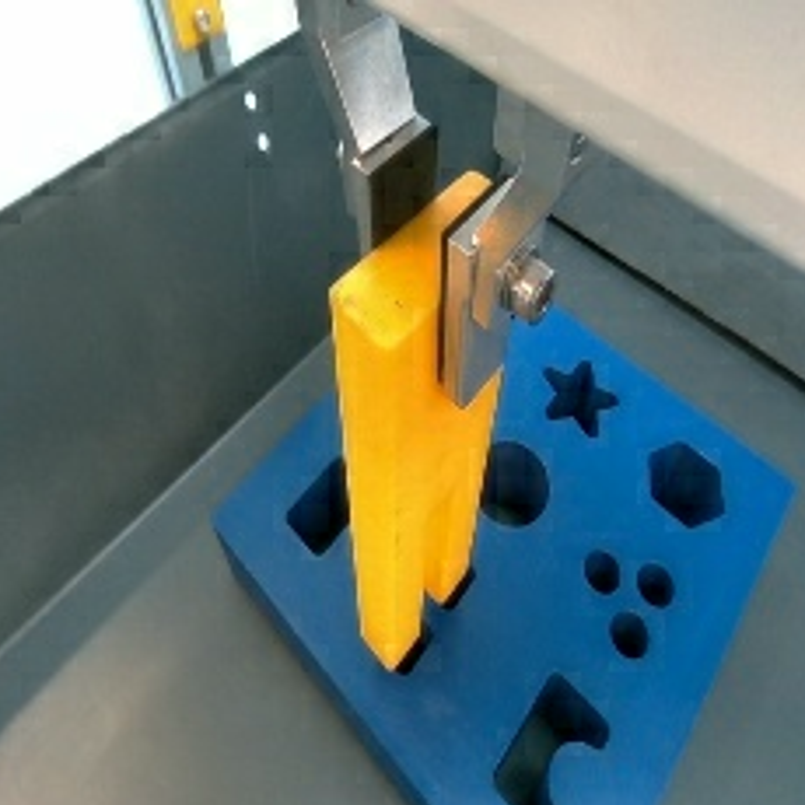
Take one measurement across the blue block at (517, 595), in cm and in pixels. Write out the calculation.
True size ≈ 23.5 cm
Opposite edges: (369, 744), (701, 413)
Size in pixels = √((701 − 369)² + (744 − 413)²) = 469 px
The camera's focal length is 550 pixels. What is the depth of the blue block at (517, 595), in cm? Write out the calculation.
Depth = focal length × true size ÷ size in pixels = 550 × 23.5 ÷ 469 = 27.6 cm
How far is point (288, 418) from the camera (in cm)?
38.5
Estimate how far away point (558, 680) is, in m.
0.256
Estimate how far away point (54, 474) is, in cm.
30.4
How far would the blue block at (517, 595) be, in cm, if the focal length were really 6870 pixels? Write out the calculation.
Depth = focal length × true size ÷ size in pixels = 6870 × 23.5 ÷ 469 = 344.2 cm
